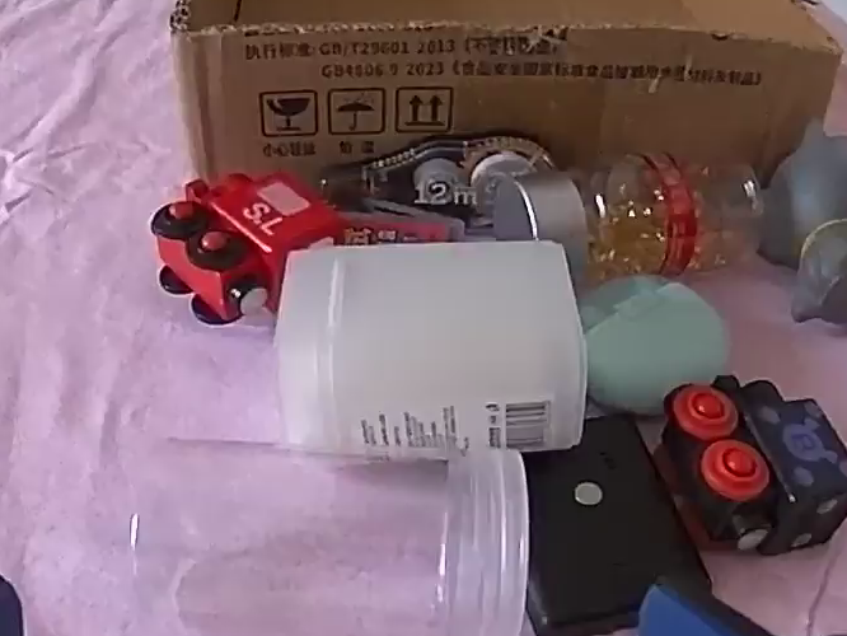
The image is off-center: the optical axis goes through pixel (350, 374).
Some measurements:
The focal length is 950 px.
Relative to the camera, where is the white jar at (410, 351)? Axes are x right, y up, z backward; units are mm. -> (20, 2, -246)
